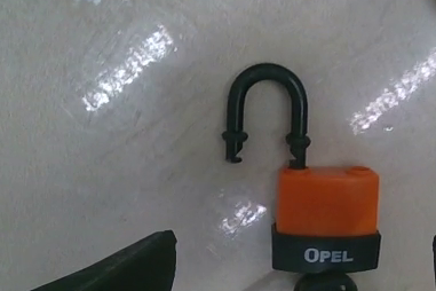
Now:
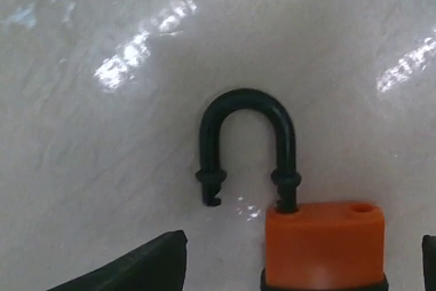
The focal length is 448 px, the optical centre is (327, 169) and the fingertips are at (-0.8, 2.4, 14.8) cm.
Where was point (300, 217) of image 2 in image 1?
[309, 173]
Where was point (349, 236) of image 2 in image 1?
[350, 189]
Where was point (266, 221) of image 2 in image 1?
[278, 179]
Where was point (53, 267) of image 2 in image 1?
[88, 216]
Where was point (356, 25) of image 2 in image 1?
[359, 17]
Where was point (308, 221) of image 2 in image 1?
[316, 176]
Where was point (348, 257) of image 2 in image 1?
[348, 208]
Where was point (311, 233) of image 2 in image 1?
[318, 186]
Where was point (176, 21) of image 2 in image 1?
[216, 5]
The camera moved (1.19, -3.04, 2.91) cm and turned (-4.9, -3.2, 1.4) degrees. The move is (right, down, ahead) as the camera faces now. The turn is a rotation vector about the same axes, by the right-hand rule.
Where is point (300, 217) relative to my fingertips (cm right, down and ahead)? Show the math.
Match in image 1: (309, 173)
Lens distortion: small
With the camera's turn undone = (309, 173) rotated by (4.9, 3.2, -1.4) degrees = (334, 135)
Disparity in y = 135 - 217 = -82 px
Pixels from centre = 135 - 169 = -34 px
Depth = (focal length * move down - pixels from centre * move ahead) / disparity = (448 * (-3.04) - (-34) * 2.91) / (-82) = (-1361.92 - (-98.94)) / (-82) = -1262.98 / (-82) = 15.4 cm
Right of the camera = (x - centre x) * depth / focal length = (300 - 327) * 15.4 / 448 = -0.9 cm
Down from the camera = (y - centre y) * depth / focal length = (217 - 169) * 15.4 / 448 = 1.7 cm
Offset = (right, down, depth) - fingertips = (-0.9, 1.7, 15.4) - (-0.8, 2.4, 14.8) = (-0.1, -0.7, 0.6) cm
Would closing now pinch that exact spot? maybe
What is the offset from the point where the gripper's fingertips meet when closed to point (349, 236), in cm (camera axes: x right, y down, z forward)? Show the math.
Match in image 1: (350, 189)
Lens distortion: small
With the camera's turn undone = (350, 189) rotated by (4.9, 3.2, -1.4) degrees = (375, 150)
Disparity in y = 150 - 236 = -86 px
Pixels from centre = 150 - 169 = -19 px
Depth = (focal length * move down - pixels from centre * move ahead) / disparity = (448 * (-3.04) - (-19) * 2.91) / (-86) = (-1361.92 - (-55.29)) / (-86) = -1306.63 / (-86) = 15.2 cm
Right of the camera = (x - centre x) * depth / focal length = (349 - 327) * 15.2 / 448 = 0.7 cm
Down from the camera = (y - centre y) * depth / focal length = (236 - 169) * 15.2 / 448 = 2.3 cm
Offset = (right, down, depth) - fingertips = (0.7, 2.3, 15.2) - (-0.8, 2.4, 14.8) = (1.5, -0.1, 0.4) cm
Would closing now pinch that exact spot? yes
